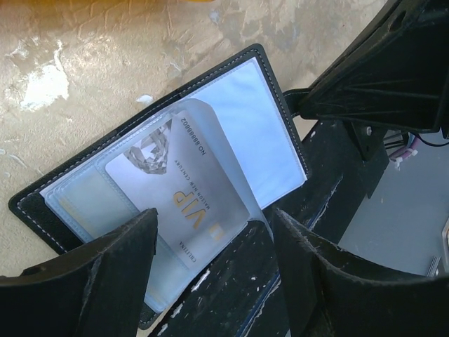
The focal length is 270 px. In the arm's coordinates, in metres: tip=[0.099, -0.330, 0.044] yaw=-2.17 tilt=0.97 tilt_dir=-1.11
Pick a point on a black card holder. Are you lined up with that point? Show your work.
Black card holder: pixel (27, 203)
Spot straight below the gripper: (195, 210)
Gap right in the image ~ -0.082 m
Gap up in the image ~ 0.010 m
Image right, in the arm's axes = (cos(yaw), sin(yaw)) = (cos(-2.17), sin(-2.17)) = (-0.564, -0.826)
Image up, in the arm's axes = (-sin(yaw), cos(yaw)) = (0.826, -0.564)
Move = gap right * image right + gap up * image up = -0.082 * (-0.564, -0.826) + 0.010 * (0.826, -0.564) = (0.055, 0.062) m
New position = tip + move = (0.099, -0.330) + (0.055, 0.062) = (0.154, -0.268) m
Distance to move = sqrt(0.055**2 + 0.062**2) = 0.083 m
Lined up (within 0.02 m)? 0.083 >= 0.02, so no
